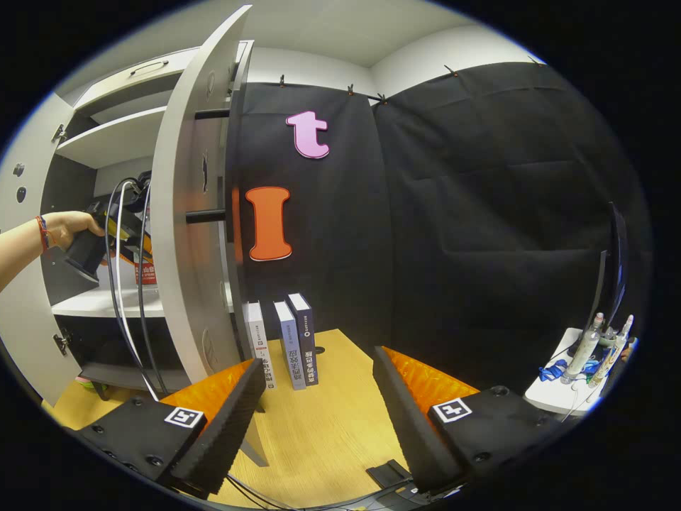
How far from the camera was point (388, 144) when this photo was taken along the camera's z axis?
0.94m

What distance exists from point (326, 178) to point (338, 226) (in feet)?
0.78

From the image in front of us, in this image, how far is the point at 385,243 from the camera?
100.9cm

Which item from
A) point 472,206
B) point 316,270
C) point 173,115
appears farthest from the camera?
point 316,270

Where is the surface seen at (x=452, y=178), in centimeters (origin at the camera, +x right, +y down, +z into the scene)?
(44.6, -33.7, 75.7)

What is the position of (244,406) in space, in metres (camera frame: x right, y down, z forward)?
(-0.046, 0.087, 0.082)

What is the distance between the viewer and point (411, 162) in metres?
0.88

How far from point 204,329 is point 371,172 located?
3.230 ft

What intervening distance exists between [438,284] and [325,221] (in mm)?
552

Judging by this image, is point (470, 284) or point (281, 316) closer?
point (281, 316)

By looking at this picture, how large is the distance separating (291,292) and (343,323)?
0.30m

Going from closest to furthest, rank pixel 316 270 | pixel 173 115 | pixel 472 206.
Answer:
1. pixel 173 115
2. pixel 472 206
3. pixel 316 270

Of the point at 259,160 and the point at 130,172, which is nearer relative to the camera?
the point at 130,172

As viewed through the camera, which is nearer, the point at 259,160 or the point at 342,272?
the point at 259,160

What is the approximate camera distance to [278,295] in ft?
2.79

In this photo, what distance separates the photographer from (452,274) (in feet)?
2.66

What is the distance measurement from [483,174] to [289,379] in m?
1.03

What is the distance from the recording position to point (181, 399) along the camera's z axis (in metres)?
0.06

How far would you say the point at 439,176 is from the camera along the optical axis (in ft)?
2.62

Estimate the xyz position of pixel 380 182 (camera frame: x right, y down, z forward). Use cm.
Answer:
(19.0, -37.5, 97.5)

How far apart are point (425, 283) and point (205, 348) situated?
90.6cm

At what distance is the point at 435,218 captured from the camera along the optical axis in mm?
845

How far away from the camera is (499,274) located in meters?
0.66
